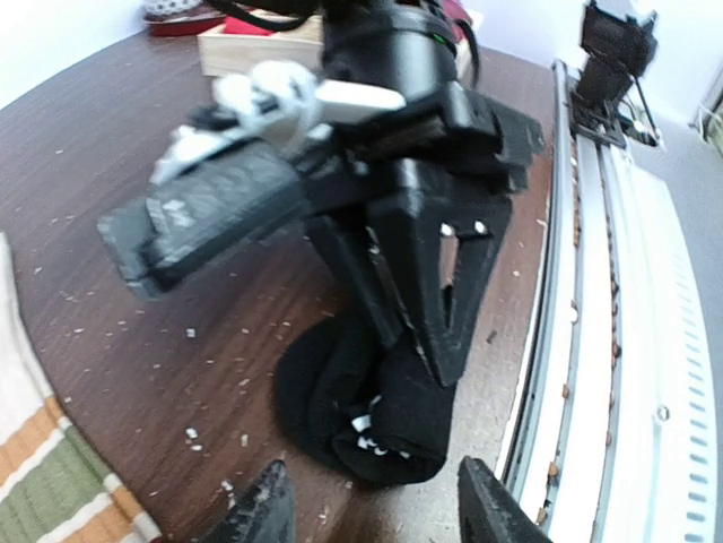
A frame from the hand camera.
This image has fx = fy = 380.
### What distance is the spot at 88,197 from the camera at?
224 mm.

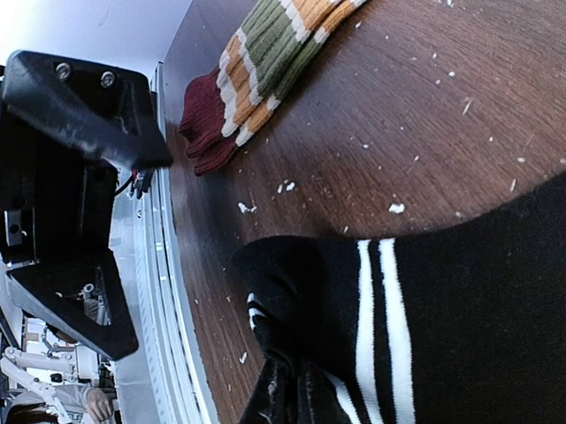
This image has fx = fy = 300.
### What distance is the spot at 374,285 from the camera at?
76 mm.

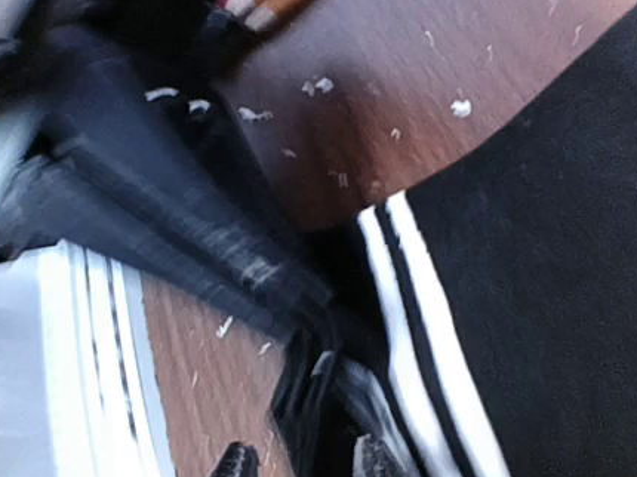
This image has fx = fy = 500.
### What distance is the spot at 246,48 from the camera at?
189 mm.

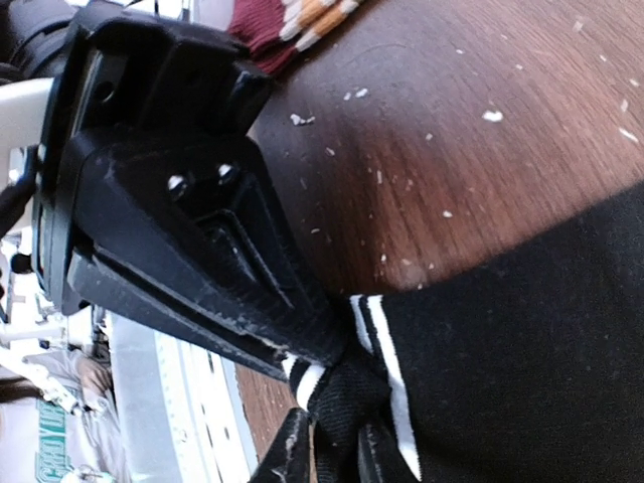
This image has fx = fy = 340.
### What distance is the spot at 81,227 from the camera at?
70 mm.

